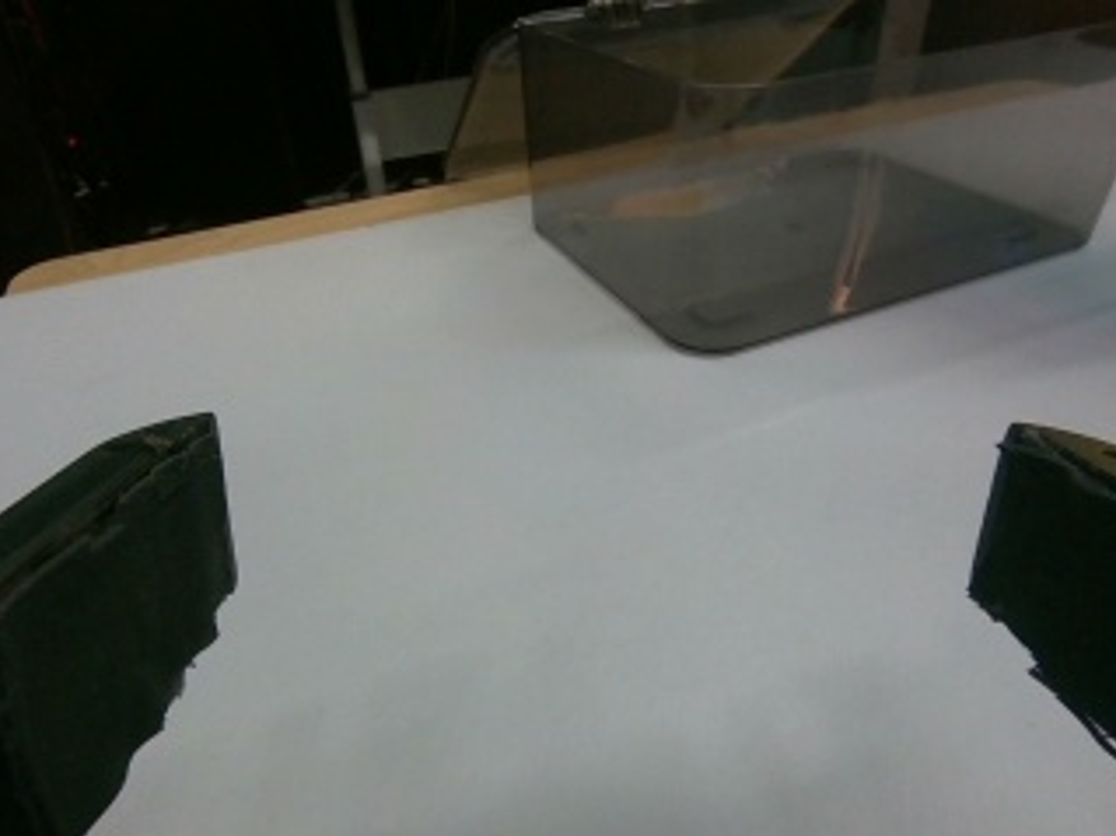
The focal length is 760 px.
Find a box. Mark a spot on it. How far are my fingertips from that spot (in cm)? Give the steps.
Where the fingertips would meet: at (596, 470), depth ≈ 11.4 cm
Box: at (806, 159), depth ≈ 25.7 cm
Ahead = object depth - fingertip depth = 25.7 - 11.4 = 14.3 cm
Right of the fingertips ≈ 8.4 cm
Down from the fingertips ≈ -9.6 cm
Straight-line distance = √(ahead² + right² + down²) = √(14.3² + 8.4² + (-9.6)²) = 19.2 cm
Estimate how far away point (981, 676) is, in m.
0.176
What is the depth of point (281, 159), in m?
1.574
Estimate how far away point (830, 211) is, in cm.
27.3
